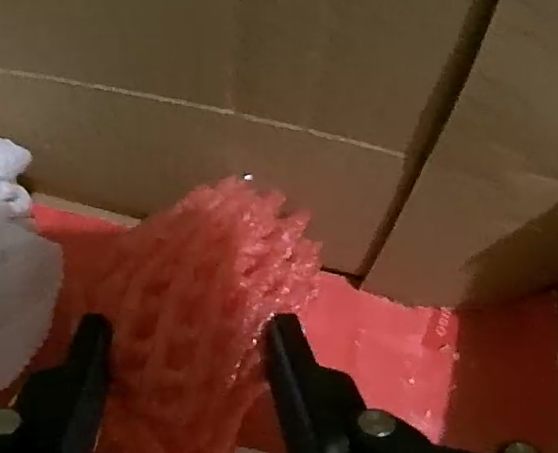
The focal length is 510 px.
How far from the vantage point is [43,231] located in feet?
0.558

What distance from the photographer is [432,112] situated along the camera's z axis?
10.3 cm

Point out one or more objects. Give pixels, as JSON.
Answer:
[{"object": "red mesh pouf", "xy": [205, 288]}]

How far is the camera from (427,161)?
0.115 m

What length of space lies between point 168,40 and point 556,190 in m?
0.098

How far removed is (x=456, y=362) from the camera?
16.6 centimetres

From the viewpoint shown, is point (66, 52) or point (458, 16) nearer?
point (458, 16)

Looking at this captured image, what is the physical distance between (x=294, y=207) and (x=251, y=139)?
28 millimetres

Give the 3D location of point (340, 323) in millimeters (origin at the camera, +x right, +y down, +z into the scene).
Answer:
(21, 33, 168)

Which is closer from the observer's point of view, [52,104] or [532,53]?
[532,53]

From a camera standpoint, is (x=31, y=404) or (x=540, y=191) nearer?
(x=31, y=404)

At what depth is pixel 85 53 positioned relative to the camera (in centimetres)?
10.8

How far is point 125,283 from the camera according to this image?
0.122m

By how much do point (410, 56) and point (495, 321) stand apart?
11.2 centimetres

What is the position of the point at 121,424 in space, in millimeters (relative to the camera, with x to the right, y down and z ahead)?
(-37, 49, 112)

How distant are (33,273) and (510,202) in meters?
0.127

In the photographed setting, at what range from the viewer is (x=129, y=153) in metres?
0.139

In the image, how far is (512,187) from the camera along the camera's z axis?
11.5cm
